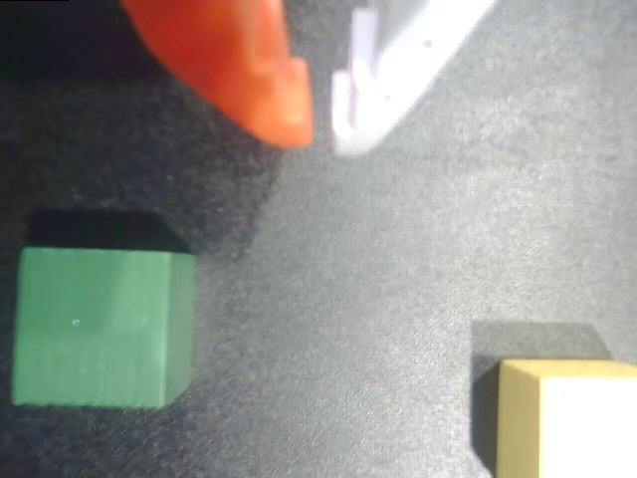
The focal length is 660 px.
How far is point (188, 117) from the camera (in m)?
0.130
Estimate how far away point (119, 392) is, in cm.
10.5
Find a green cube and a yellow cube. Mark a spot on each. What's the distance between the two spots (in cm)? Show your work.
Green cube: pixel (105, 324), depth ≈ 10.6 cm
Yellow cube: pixel (567, 412), depth ≈ 10.3 cm
Gap across the image ≈ 7.7 cm
Depth gap = 10.6 - 10.3 = 0.3 cm
Total distance = √(gap across the image² + depth gap²) = √(7.7² + 0.3²) = 7.7 cm
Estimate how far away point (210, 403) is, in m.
0.124
